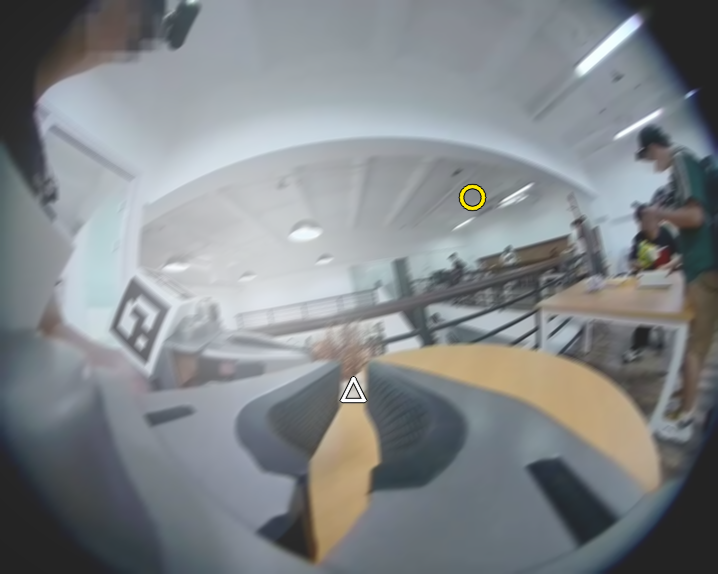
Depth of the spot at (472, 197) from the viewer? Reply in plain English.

About 458 cm from the camera.

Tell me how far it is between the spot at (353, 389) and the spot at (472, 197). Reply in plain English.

roughly 642 cm

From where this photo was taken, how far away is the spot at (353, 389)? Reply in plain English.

The depth is 46 cm.

